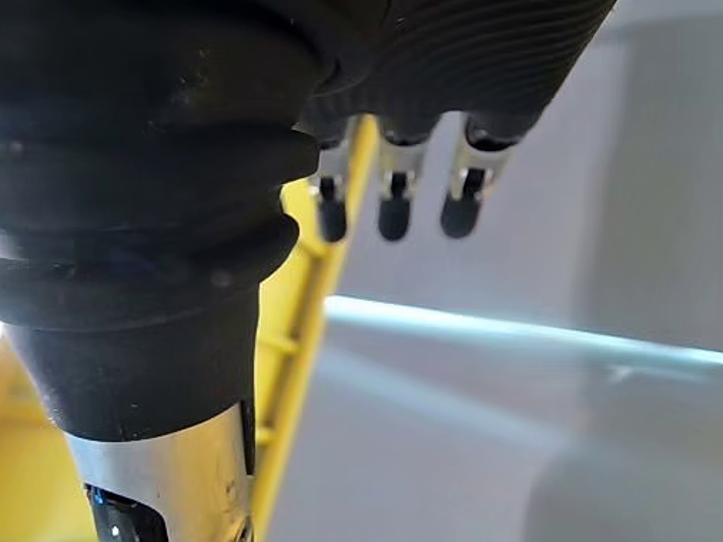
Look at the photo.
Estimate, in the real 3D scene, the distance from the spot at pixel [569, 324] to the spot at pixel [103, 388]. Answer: I get 102.4cm.
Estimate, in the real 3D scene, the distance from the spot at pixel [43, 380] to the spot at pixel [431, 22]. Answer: I get 8.2cm.
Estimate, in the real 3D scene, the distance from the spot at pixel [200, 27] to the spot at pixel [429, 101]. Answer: I get 6.3cm.
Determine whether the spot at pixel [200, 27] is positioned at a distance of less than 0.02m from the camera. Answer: no
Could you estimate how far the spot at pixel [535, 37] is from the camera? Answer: Approximately 8.0cm.
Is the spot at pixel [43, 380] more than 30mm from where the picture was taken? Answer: yes
